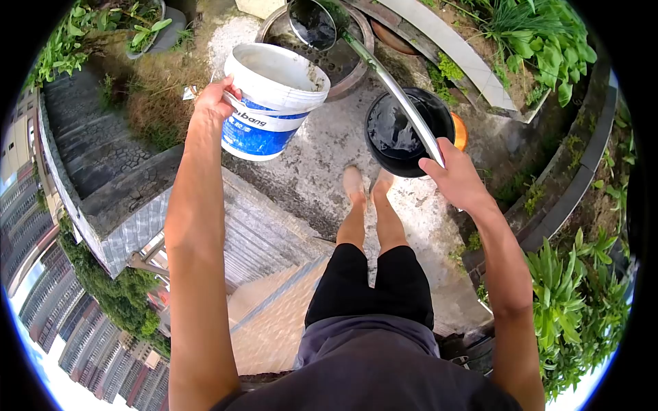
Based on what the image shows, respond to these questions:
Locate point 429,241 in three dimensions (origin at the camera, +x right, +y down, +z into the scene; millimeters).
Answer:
(658, 176, 1167)

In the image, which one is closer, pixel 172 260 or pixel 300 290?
pixel 172 260

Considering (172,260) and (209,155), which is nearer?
(172,260)

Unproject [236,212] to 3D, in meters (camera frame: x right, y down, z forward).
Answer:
(-0.716, 0.000, 1.689)

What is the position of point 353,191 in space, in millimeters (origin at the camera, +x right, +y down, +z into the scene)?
(158, -102, 1046)

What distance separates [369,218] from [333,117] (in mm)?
579

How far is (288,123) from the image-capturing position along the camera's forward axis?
1.520ft

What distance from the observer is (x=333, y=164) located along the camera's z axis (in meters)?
1.049

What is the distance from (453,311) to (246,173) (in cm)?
197.2

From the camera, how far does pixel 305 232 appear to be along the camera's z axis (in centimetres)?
129.0

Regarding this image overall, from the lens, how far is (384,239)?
2.510 feet

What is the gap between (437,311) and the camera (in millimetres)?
1495

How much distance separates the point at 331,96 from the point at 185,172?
505 mm

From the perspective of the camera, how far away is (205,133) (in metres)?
0.293

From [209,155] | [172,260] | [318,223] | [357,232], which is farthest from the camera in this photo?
[318,223]

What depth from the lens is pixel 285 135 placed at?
513mm

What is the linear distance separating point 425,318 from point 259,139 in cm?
61.3

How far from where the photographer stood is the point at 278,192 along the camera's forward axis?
117.7 centimetres

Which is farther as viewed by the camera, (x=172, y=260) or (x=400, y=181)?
(x=400, y=181)

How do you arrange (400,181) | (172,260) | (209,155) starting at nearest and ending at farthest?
1. (172,260)
2. (209,155)
3. (400,181)

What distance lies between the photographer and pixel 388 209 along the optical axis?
87.2 centimetres

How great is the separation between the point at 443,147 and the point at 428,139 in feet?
0.099

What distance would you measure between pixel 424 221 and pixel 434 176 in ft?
3.031
